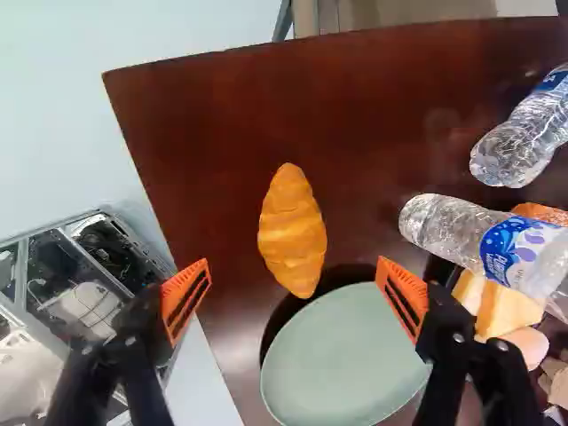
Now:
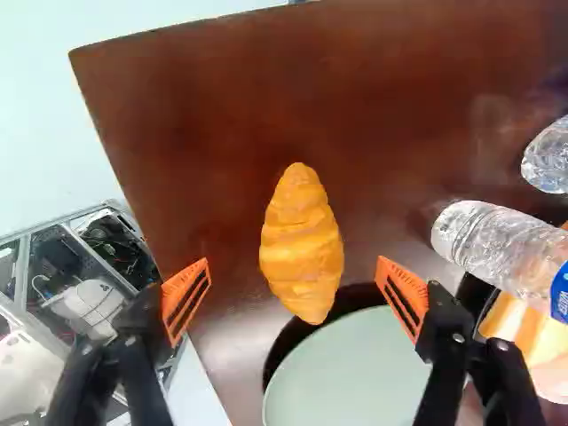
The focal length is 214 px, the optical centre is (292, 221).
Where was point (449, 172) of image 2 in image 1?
[410, 171]
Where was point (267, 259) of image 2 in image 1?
[265, 239]
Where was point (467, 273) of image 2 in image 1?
[430, 253]
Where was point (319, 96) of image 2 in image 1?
[304, 111]
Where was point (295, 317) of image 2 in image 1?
[288, 292]
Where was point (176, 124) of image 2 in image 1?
[190, 133]
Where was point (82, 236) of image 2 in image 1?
[77, 241]
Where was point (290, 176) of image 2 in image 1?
[282, 173]
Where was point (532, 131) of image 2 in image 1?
[475, 137]
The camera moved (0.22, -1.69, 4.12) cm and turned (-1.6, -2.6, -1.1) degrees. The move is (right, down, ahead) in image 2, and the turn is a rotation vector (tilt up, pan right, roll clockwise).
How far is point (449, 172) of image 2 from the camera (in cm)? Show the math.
Match in image 1: (410, 171)
Lens distortion: small
With the camera's turn undone = (410, 171) rotated by (1.6, 2.6, 1.1) degrees = (425, 166)
Shift in x = 425 − 449 = -24 px
Pixels from centre = 425 − 292 = 133 px
Depth = (focal length × move right − pixels from centre × move ahead) ÷ shift = (214 × 0.22 − 133 × 4.12) ÷ (-24) = (47.08 − 547.96) ÷ (-24) = -500.88 ÷ (-24) = 20.9 cm
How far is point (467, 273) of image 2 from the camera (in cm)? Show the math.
Match in image 1: (430, 253)
Lens distortion: small
With the camera's turn undone = (430, 253) rotated by (1.6, 2.6, 1.1) degrees = (443, 251)
Shift in x = 443 − 467 = -24 px
Pixels from centre = 443 − 292 = 151 px
Depth = (focal length × move right − pixels from centre × move ahead) ÷ shift = (214 × 0.22 − 151 × 4.12) ÷ (-24) = (47.08 − 622.12) ÷ (-24) = -575.04 ÷ (-24) = 24.0 cm
